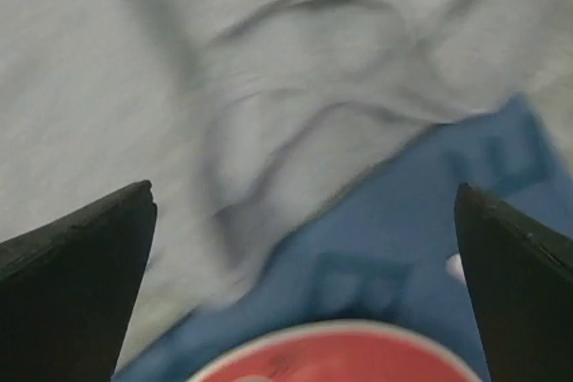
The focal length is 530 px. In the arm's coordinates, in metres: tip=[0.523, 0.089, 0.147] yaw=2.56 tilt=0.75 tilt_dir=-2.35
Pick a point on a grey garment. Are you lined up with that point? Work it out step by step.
Grey garment: pixel (112, 10)
Going straight down, the gripper lands at: (271, 132)
Offset right in the image ≈ -0.075 m
Offset up in the image ≈ 0.061 m
Image right, in the arm's axes = (cos(yaw), sin(yaw)) = (cos(2.56), sin(2.56)) = (-0.836, 0.549)
Image up, in the arm's axes = (-sin(yaw), cos(yaw)) = (-0.549, -0.836)
Move = offset right · image right + offset up · image up = -0.075 · (-0.836, 0.549) + 0.061 · (-0.549, -0.836) = (0.029, -0.092) m
New position = tip + move = (0.523, 0.089) + (0.029, -0.092) = (0.552, -0.003) m
Length of the move = √(0.029² + (-0.092)²) = 0.096 m
Lined up (within 0.02 m)? 0.096 ≥ 0.02, so no
